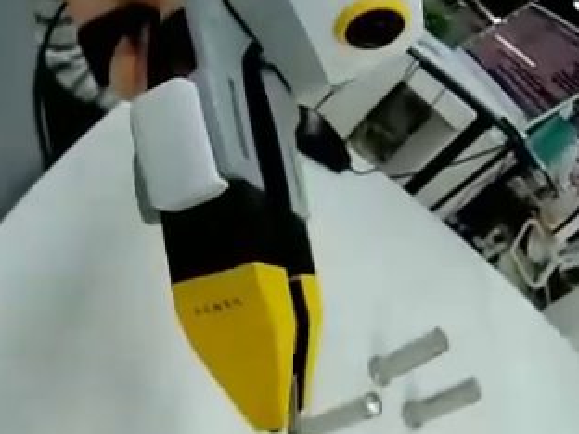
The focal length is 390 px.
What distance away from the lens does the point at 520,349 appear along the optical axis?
1.630 ft

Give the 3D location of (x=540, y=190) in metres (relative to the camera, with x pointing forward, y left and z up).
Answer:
(2.013, -1.499, 0.211)

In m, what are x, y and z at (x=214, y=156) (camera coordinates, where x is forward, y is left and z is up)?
(0.094, 0.018, 0.015)

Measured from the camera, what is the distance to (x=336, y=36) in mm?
130

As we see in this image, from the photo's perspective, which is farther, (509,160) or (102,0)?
(509,160)

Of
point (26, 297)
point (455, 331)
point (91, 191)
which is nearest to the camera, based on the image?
point (26, 297)

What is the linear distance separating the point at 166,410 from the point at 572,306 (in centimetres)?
377.6

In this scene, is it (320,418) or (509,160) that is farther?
(509,160)

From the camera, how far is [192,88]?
9.3 centimetres

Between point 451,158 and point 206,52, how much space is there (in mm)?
815

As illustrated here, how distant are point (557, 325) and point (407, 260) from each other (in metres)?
3.462

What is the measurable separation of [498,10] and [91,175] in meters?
5.658

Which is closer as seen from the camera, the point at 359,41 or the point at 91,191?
the point at 359,41

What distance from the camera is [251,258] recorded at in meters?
0.093

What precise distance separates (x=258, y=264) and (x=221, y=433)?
0.145m

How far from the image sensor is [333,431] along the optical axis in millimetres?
193

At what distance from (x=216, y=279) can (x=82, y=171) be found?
0.201m

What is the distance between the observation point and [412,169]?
2.126 meters

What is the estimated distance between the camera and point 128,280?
21.6 cm

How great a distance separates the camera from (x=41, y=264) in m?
0.187

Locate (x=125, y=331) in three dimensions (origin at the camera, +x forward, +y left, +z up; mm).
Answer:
(194, 90, -60)

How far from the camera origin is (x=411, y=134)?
2373mm

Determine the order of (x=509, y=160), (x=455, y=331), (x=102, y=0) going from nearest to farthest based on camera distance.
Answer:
1. (x=102, y=0)
2. (x=455, y=331)
3. (x=509, y=160)
